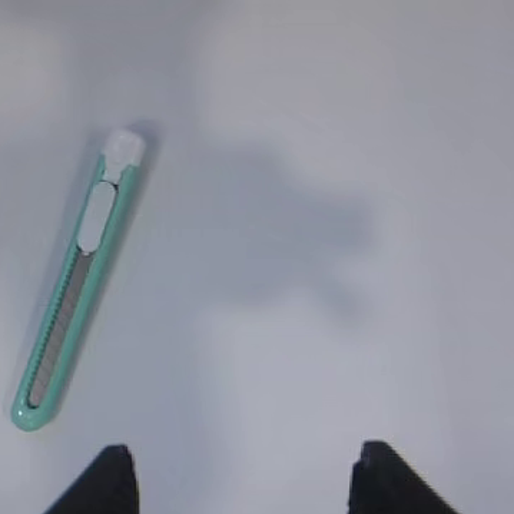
fingertips to the teal knife (inches) = 7
